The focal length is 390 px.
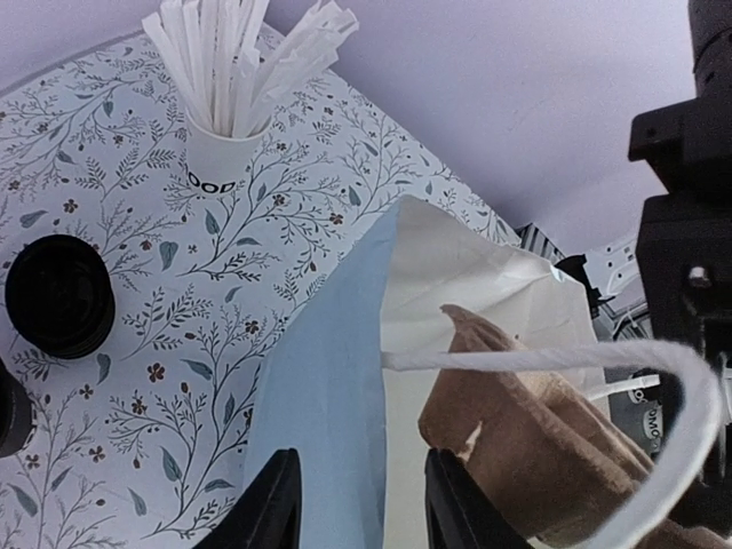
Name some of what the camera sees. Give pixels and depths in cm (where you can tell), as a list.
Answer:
- coffee (60, 295): 24.3 cm
- bag (326, 389)

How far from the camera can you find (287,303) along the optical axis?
40.0 centimetres

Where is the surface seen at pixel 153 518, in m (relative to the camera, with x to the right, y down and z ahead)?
(-0.174, 0.208, 0.247)

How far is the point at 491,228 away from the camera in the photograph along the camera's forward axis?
627 millimetres

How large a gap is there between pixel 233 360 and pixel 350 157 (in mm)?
334

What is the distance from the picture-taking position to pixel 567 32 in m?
0.45

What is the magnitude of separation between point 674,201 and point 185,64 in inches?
12.74

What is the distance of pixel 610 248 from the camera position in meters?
0.42

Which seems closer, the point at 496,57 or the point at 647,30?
the point at 647,30

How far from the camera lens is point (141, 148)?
39.5 cm

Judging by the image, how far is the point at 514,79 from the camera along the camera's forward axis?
54.7 cm

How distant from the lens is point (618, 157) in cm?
53.7

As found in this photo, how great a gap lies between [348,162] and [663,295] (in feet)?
1.63

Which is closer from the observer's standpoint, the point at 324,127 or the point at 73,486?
the point at 73,486

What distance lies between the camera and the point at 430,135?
0.69m

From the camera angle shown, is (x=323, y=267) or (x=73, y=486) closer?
(x=73, y=486)

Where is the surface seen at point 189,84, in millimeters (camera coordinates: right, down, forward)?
(-145, -155, 280)

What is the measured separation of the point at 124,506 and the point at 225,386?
0.483 ft
